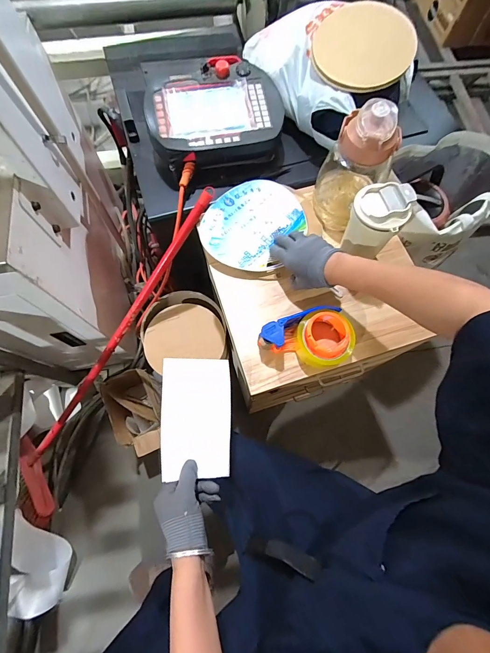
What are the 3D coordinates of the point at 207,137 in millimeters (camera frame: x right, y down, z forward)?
(-76, -385, 626)

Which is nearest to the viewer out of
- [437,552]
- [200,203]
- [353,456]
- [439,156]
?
[437,552]

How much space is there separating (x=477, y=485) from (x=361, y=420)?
0.860 meters

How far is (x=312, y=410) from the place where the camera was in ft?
3.445

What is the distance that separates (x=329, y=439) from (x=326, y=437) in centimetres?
1.0

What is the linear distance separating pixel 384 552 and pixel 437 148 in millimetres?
764

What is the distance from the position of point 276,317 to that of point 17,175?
51.1cm

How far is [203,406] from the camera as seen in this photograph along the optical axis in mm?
479

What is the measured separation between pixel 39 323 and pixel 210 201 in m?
0.481

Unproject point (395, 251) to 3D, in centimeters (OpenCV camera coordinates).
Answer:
(31.0, -15.6, 63.5)

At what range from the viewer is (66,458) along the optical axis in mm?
975

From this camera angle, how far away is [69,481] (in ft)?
3.159

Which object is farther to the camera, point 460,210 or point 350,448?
point 350,448

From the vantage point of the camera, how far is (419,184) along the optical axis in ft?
2.283

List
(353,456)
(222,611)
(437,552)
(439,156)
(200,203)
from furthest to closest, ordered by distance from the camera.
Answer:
(353,456), (439,156), (200,203), (222,611), (437,552)

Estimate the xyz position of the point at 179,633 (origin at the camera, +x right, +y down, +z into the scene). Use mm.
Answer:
(-73, 340, 340)

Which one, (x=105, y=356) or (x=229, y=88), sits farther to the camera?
(x=105, y=356)

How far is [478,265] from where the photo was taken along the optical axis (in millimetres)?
1288

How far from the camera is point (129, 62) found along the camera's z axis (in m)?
0.815

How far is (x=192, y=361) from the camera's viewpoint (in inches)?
19.56

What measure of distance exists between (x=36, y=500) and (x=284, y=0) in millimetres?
1479

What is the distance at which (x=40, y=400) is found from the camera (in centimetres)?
100.5

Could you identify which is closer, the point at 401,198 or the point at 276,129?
the point at 401,198
